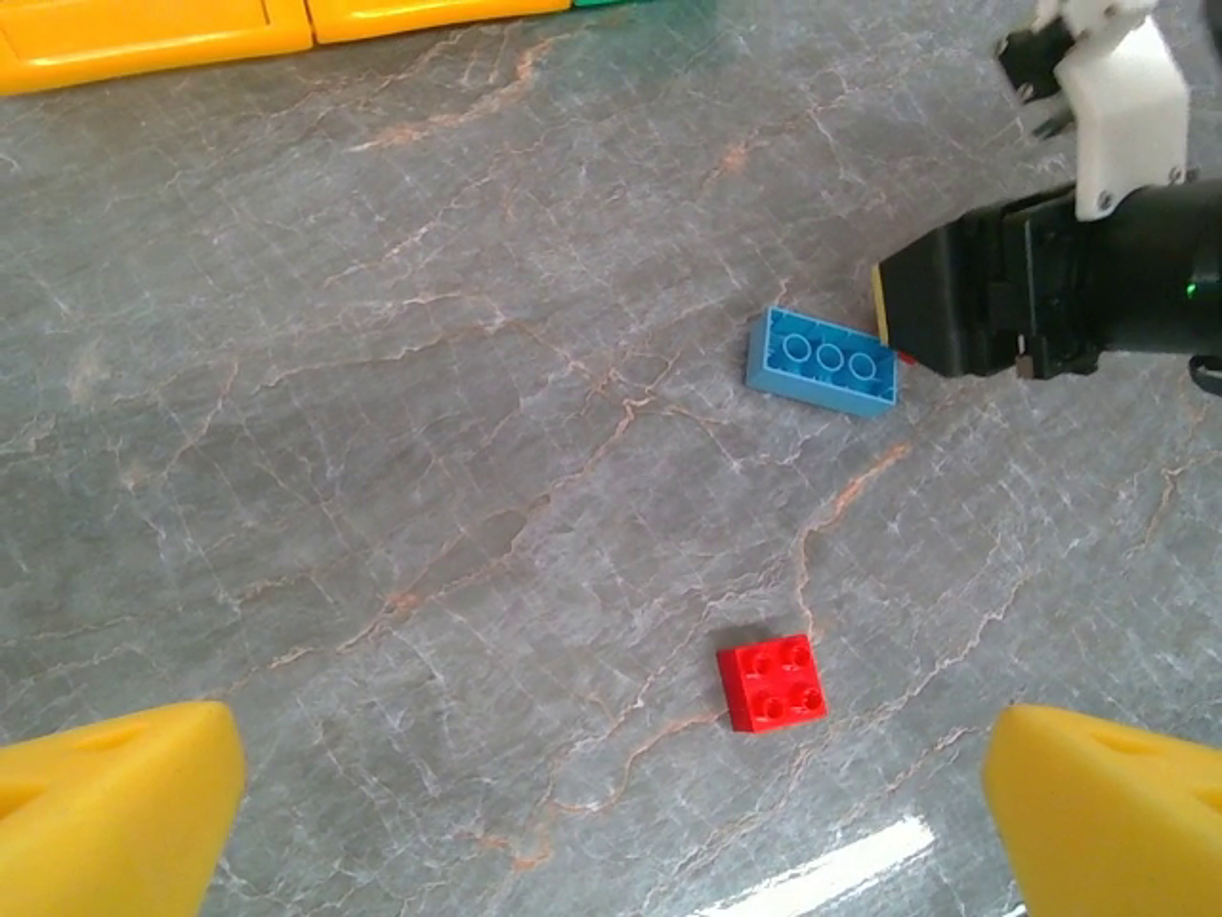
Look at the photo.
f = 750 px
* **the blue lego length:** 2.7in.
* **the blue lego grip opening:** 1.5in.
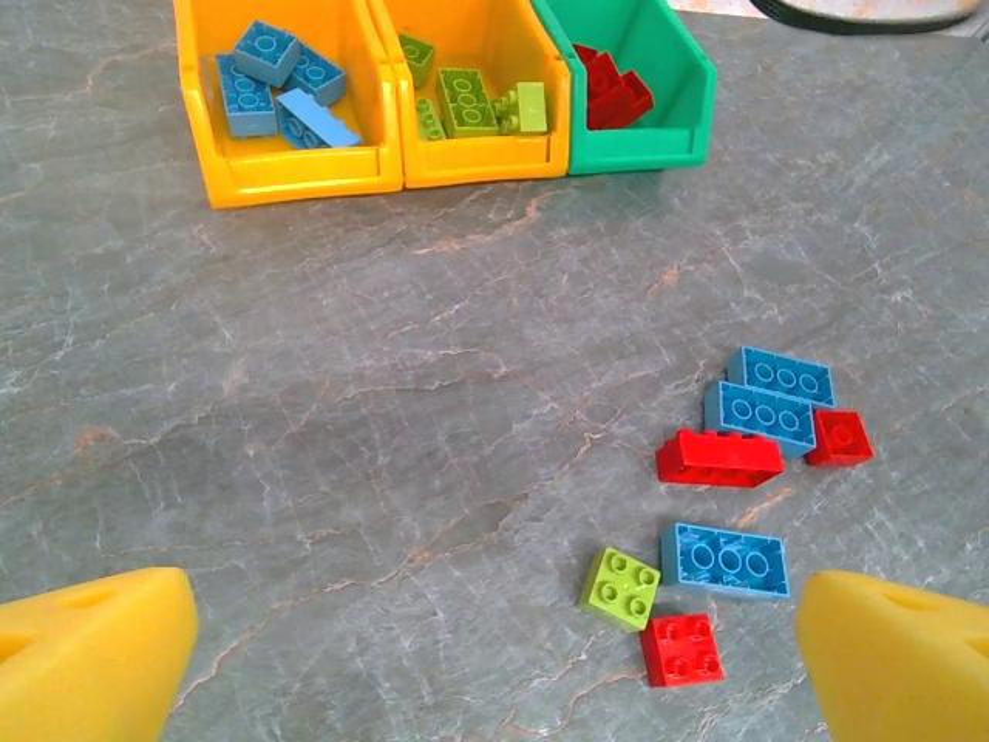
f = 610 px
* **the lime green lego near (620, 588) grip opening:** 1.3in.
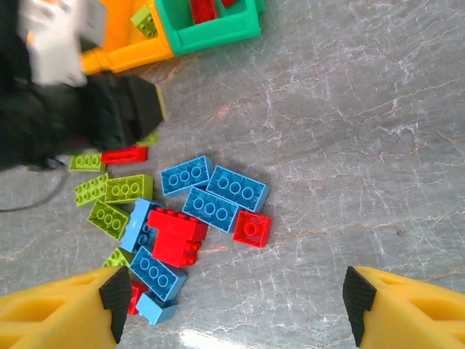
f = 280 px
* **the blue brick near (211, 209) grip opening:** 1.2in.
